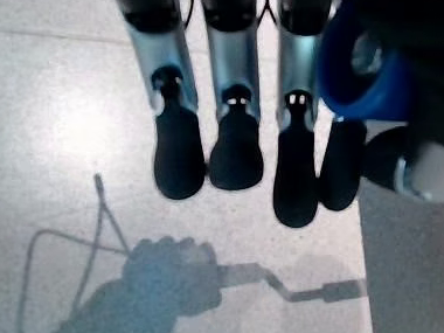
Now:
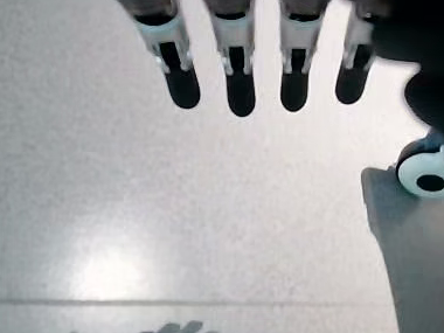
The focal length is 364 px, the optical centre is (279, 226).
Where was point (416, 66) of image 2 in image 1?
on the gripper
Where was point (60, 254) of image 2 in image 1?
out of view
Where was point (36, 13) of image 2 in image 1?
out of view
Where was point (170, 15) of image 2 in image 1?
on the gripper
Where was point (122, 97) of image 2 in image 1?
out of view
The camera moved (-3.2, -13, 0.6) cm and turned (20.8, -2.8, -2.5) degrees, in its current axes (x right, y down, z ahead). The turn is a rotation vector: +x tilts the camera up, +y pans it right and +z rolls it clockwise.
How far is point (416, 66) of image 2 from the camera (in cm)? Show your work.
Same point in image 1: it moves with the camera, so can't triangulate
Depth by eye ≈ 6.7 cm
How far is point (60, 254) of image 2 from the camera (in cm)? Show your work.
Same point in image 1: out of view, so can't triangulate
Depth by eye ≈ 38.8 cm
